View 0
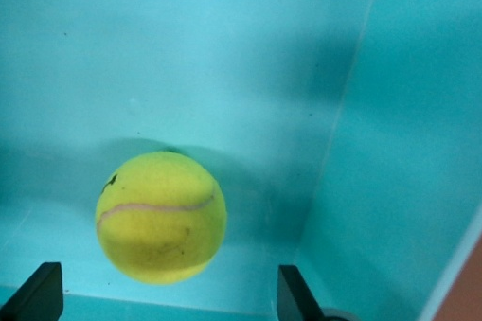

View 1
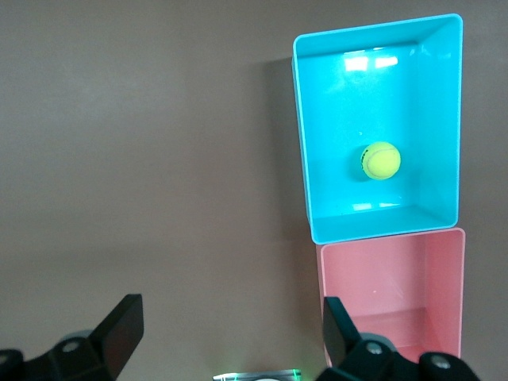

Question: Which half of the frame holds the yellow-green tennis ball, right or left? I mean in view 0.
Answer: left

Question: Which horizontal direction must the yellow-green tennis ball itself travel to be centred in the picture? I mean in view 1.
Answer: left

